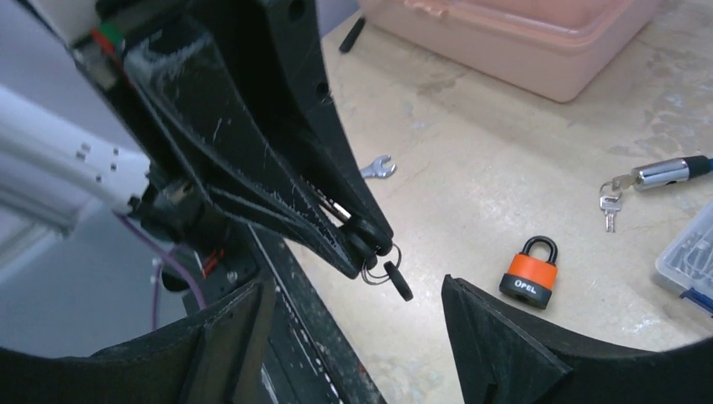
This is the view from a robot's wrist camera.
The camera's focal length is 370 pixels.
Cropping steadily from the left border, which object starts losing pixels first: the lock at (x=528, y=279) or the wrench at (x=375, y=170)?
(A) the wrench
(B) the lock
(A)
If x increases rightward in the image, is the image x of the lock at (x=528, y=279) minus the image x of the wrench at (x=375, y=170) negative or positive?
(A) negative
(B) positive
(B)
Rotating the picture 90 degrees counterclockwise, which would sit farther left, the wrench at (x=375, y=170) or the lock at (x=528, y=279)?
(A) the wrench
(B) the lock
(A)
